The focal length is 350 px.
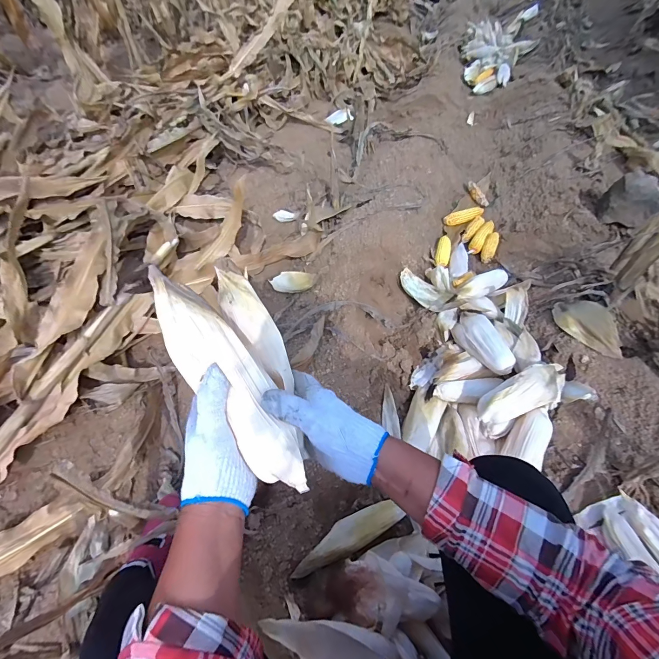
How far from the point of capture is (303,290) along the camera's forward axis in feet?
3.559

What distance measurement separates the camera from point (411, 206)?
1212 millimetres

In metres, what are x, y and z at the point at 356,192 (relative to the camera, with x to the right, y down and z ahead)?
(0.110, -0.551, 1.393)

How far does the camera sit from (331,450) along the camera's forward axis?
336 millimetres

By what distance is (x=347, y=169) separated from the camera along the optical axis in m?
1.548

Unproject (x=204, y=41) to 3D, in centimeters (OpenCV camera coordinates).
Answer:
(-66.1, -152.3, 183.2)

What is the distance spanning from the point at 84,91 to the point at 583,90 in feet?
7.713

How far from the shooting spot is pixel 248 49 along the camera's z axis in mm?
1665

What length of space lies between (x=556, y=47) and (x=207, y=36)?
2021mm

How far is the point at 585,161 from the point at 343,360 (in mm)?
1329

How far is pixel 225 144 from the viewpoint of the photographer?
138.1 cm

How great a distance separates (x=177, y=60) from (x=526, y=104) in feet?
5.615

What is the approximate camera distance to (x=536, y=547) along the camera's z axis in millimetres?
287

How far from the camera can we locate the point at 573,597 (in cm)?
26.9

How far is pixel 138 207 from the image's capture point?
1.071m

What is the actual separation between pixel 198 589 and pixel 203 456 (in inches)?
3.91

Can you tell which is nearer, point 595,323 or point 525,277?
point 595,323

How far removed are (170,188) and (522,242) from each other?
1212 mm

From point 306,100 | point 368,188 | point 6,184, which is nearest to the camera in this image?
point 6,184

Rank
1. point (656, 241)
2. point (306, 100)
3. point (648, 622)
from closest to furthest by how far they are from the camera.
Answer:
point (648, 622), point (656, 241), point (306, 100)

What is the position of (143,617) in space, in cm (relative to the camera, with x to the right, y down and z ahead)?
(-13.7, 21.2, 25.5)

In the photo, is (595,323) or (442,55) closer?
(595,323)

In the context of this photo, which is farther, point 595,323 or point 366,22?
point 366,22
